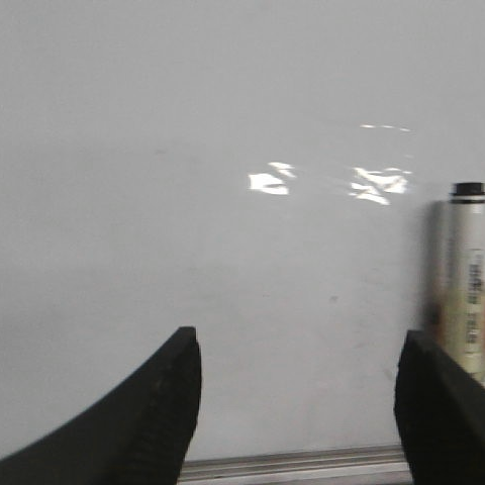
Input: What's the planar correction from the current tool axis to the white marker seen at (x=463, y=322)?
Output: Right 7.3 centimetres, then down 4.9 centimetres.
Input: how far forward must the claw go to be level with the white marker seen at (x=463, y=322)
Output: About 9.6 centimetres.
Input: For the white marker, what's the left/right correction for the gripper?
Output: Right 7.3 centimetres.
